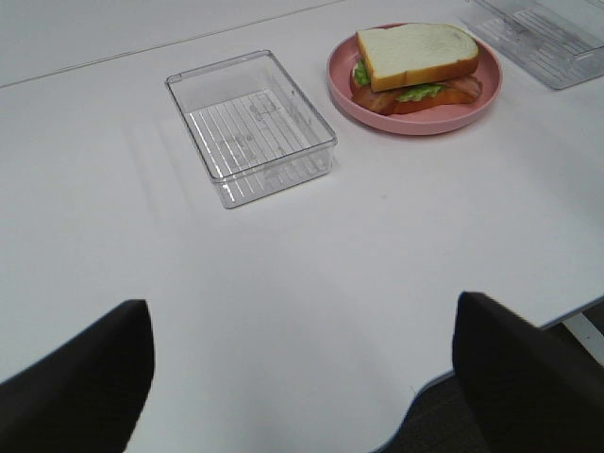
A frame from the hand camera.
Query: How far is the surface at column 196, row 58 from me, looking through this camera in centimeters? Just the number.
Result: 65.5
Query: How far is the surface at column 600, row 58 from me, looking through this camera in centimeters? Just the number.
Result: 59.3
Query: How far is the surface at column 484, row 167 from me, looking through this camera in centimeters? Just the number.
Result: 49.3
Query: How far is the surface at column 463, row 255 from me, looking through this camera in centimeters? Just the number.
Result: 42.1
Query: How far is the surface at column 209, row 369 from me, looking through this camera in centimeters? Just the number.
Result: 36.1
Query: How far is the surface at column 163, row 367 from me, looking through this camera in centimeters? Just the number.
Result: 36.4
